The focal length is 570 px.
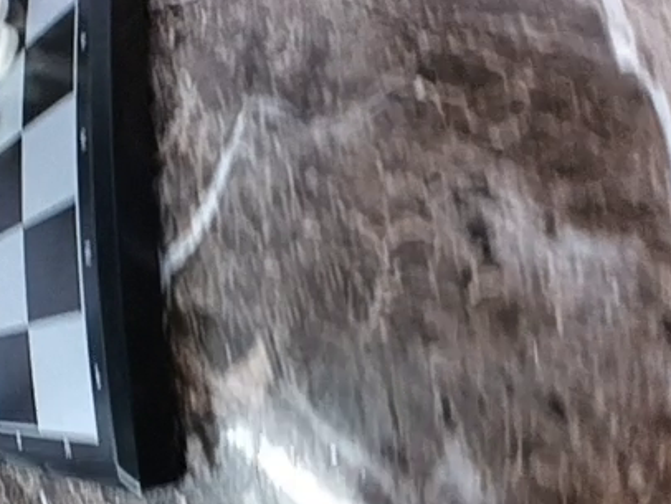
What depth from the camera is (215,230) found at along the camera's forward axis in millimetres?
134

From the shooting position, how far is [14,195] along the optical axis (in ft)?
0.531

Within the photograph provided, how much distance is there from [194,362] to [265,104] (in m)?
0.065

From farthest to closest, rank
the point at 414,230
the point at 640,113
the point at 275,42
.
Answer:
the point at 275,42
the point at 414,230
the point at 640,113

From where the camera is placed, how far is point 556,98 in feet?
0.307

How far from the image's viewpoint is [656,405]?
8.1 centimetres

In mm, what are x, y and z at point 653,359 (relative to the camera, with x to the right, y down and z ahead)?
(53, 16, 82)

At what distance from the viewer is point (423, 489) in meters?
0.101

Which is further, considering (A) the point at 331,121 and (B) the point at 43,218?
(B) the point at 43,218

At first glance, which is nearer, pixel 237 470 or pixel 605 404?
pixel 605 404

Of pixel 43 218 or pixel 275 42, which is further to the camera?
pixel 43 218

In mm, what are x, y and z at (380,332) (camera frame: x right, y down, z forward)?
(9, 16, 109)

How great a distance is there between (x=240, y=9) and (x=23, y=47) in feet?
0.292

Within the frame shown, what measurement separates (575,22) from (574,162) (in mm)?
26

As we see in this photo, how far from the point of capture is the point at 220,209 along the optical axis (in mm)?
134

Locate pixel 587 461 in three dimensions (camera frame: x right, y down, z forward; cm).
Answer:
(4.4, 3.4, 8.6)

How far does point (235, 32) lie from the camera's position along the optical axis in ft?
0.442

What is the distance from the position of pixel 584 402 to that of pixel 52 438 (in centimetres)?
13.8

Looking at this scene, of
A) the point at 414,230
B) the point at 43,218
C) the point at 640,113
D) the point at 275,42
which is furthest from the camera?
the point at 43,218

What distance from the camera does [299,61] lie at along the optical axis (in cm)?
12.4

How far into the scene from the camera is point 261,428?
12.3 centimetres

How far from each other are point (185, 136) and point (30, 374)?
0.281 feet

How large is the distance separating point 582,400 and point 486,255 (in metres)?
0.030
